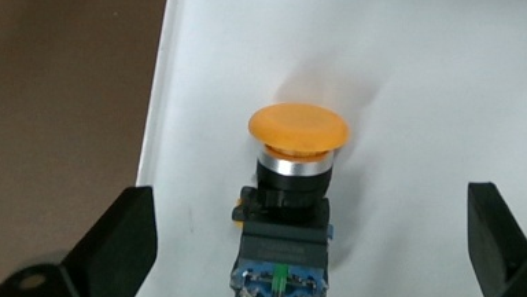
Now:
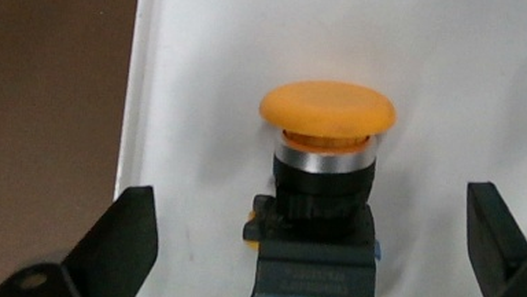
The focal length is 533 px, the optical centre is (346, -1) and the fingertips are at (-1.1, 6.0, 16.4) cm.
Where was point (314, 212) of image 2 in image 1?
[284, 202]
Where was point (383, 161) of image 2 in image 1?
[340, 166]
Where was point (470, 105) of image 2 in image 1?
[409, 126]
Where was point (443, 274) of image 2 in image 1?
[383, 253]
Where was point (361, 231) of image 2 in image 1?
[319, 218]
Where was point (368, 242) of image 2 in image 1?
[323, 226]
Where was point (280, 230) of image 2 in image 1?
[259, 214]
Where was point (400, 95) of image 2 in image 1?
[355, 117]
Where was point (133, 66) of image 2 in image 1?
[155, 85]
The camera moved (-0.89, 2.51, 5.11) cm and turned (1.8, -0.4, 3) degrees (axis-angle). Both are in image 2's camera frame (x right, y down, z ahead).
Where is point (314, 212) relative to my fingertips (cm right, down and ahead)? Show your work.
Same point in image 1: (284, 202)
Lens distortion: small
With the camera's turn undone = (284, 202) rotated by (-1.8, 0.4, -3) degrees = (298, 224)
Parallax in x = 298 - 314 = -16 px
Pixels from centre = 298 - 346 = -48 px
Depth = (focal length × move right - pixels from centre × move ahead) / parallax = (533 × (-0.89) - (-48) × 5.11) / (-16) = (-474.37 - (-245.28)) / (-16) = -229.09 / (-16) = 14.3 cm
Right of the camera = (x - centre x) × depth / focal length = (314 - 346) × 14.3 / 533 = -0.9 cm
Down from the camera = (y - centre y) × depth / focal length = (212 - (-1)) × 14.3 / 533 = 5.7 cm
From the fingertips = (right, down, depth) - fingertips = (-0.9, 5.7, 14.3) - (-1.1, 6.0, 16.4) = (0.2, -0.3, -2.1) cm
Between the fingers? yes
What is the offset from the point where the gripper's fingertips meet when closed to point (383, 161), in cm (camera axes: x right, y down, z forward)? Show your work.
Same point in image 1: (340, 166)
Lens distortion: small
With the camera's turn undone = (340, 166) rotated by (-1.8, 0.4, -3) degrees = (353, 185)
Parallax in x = 353 - 383 = -30 px
Pixels from centre = 353 - 346 = 7 px
Depth = (focal length × move right - pixels from centre × move ahead) / parallax = (533 × (-0.89) - 7 × 5.11) / (-30) = (-474.37 - 35.77) / (-30) = -510.14 / (-30) = 17.0 cm
Right of the camera = (x - centre x) × depth / focal length = (383 - 346) × 17.0 / 533 = 1.2 cm
Down from the camera = (y - centre y) × depth / focal length = (161 - (-1)) × 17.0 / 533 = 5.2 cm
From the fingertips = (right, down, depth) - fingertips = (1.2, 5.2, 17.0) - (-1.1, 6.0, 16.4) = (2.3, -0.8, 0.6) cm
Between the fingers? maybe
